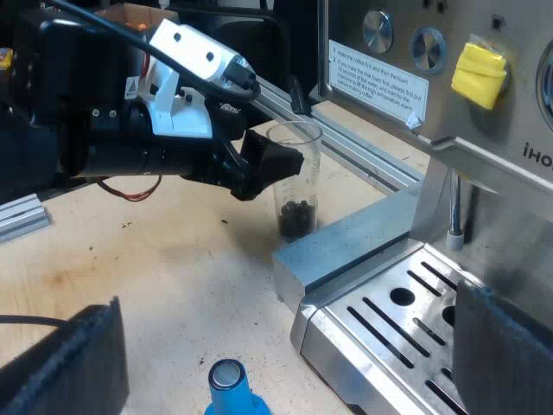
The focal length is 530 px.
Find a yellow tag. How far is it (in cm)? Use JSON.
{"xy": [479, 70], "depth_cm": 20.2}
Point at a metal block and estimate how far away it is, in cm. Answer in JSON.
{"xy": [345, 246], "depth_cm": 45.9}
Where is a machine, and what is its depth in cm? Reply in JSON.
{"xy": [416, 86], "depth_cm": 24.0}
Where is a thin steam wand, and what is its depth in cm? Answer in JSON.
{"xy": [454, 203], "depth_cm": 39.4}
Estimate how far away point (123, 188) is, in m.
0.633
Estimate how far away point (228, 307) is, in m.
0.479
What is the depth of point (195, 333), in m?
0.458
